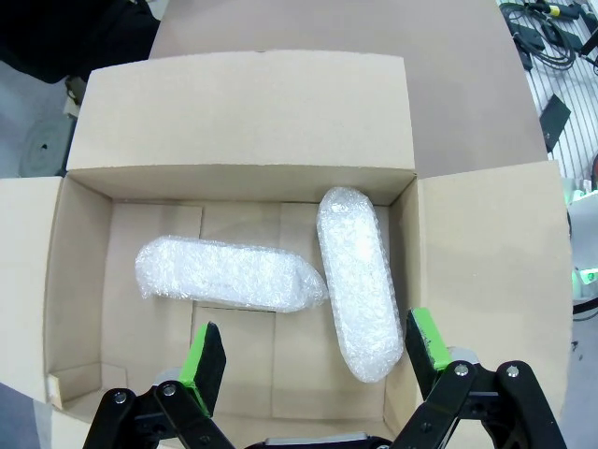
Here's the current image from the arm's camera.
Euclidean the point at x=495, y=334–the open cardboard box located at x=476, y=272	5.3 cm.
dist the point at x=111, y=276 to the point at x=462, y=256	38.1 cm.
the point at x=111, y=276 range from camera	36.9 cm.
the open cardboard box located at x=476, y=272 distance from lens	24.3 cm.
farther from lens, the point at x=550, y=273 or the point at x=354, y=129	The point at x=354, y=129.
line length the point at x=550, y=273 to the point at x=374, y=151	17.9 cm.
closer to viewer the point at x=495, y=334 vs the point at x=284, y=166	The point at x=495, y=334.
